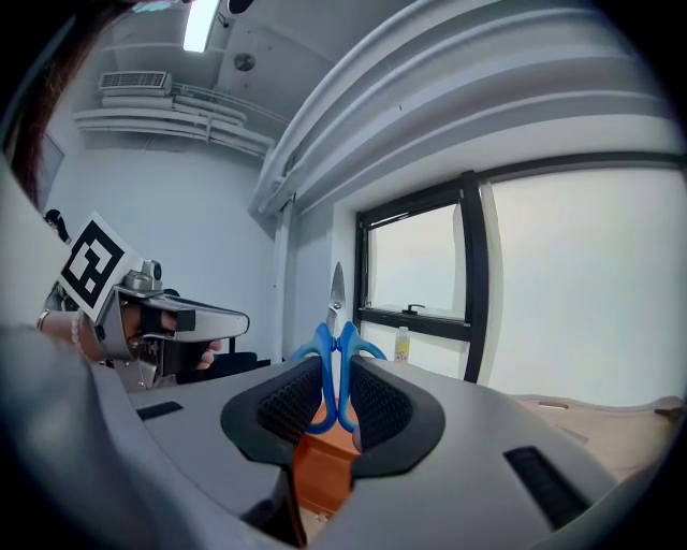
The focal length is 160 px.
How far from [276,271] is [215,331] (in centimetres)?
156.2

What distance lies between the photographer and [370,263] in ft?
4.465

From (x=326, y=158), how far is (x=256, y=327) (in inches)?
71.71

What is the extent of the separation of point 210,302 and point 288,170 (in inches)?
70.03

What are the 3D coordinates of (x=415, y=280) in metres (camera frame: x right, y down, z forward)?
(0.505, 0.028, 1.046)

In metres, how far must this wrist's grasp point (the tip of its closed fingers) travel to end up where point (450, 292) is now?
1.003

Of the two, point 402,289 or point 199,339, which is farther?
point 402,289

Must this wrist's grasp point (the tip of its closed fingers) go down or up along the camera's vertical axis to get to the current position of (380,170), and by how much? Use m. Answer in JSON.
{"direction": "up", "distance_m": 0.718}

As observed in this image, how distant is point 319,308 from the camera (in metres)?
1.300

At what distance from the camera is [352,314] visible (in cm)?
134.7

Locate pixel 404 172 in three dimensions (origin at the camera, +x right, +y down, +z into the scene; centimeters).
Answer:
(35.7, -59.7, 80.2)

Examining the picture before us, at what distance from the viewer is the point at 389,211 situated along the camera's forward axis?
1158 mm

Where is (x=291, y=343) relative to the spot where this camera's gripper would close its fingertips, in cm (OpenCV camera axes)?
(-55.8, 69.6, 161.1)

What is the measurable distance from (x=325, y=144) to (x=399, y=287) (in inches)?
42.26

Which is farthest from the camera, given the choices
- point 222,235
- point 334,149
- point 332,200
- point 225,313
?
point 222,235

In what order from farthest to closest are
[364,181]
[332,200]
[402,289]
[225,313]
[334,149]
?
[332,200] → [402,289] → [364,181] → [334,149] → [225,313]

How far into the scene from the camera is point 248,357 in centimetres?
117.7

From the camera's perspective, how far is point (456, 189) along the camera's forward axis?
771 millimetres

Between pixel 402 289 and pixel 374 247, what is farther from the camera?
pixel 374 247

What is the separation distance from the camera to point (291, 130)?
2.343ft

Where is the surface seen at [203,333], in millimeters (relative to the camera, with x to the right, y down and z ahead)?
(-126, 52, 117)

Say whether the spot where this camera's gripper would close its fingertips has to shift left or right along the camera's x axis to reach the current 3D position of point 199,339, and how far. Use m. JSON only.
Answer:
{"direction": "left", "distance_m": 0.123}

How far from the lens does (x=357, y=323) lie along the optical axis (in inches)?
52.61

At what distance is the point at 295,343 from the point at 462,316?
1523 mm

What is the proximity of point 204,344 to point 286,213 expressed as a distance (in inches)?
65.67

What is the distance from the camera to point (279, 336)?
153.0 centimetres

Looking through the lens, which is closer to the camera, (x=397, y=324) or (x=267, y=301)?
(x=397, y=324)
